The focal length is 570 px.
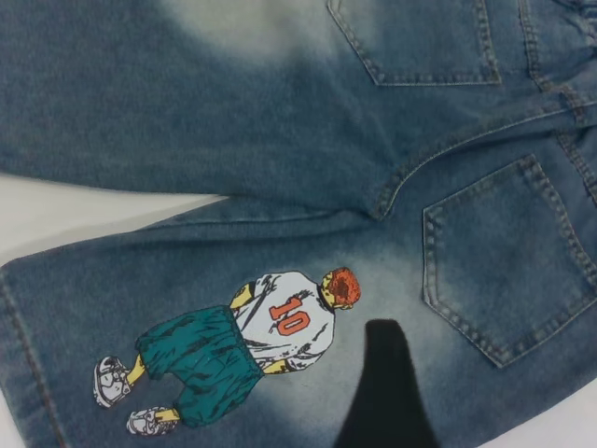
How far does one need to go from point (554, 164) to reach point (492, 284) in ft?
0.289

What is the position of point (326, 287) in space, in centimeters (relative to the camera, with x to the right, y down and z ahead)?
(1.3, 3.2, 31.6)

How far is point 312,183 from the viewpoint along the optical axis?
32.4cm

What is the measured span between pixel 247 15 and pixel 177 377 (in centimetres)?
21.8

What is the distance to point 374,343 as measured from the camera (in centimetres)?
11.4

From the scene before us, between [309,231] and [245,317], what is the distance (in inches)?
2.31

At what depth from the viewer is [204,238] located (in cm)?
30.9

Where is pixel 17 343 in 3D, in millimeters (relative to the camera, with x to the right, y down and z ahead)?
(-137, 54, 277)

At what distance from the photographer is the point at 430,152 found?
1.126 ft

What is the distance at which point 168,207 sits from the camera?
1.027ft

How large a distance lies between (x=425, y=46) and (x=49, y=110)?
22.8 cm

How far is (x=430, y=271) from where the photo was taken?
328 millimetres

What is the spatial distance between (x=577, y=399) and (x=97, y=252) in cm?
27.9

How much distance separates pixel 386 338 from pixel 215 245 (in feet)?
0.673

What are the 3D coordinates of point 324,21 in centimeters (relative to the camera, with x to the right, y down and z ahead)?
(1.3, -13.1, 36.0)

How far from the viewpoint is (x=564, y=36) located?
1.247 ft

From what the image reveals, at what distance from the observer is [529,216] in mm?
347

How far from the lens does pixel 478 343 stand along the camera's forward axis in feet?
1.050
